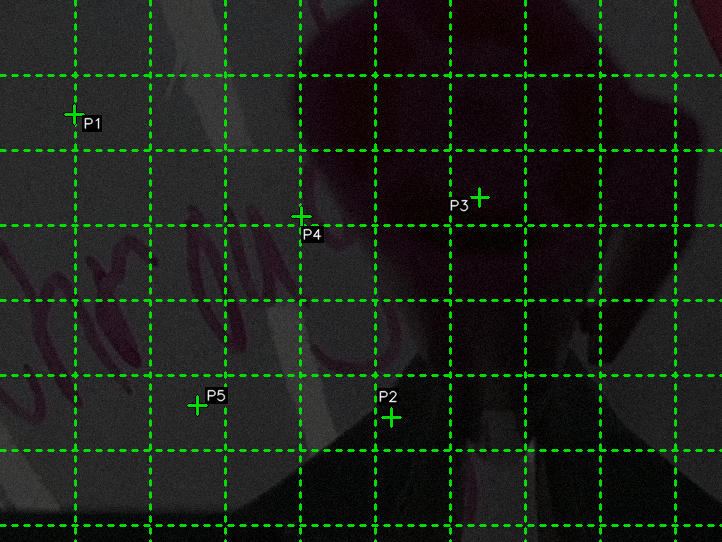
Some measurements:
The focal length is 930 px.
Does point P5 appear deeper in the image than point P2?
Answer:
Yes.
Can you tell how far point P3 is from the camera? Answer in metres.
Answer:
0.06
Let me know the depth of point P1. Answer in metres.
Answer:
0.20
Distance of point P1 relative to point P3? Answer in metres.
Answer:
0.16
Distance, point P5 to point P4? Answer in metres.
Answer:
0.05
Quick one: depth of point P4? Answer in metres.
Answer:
0.19
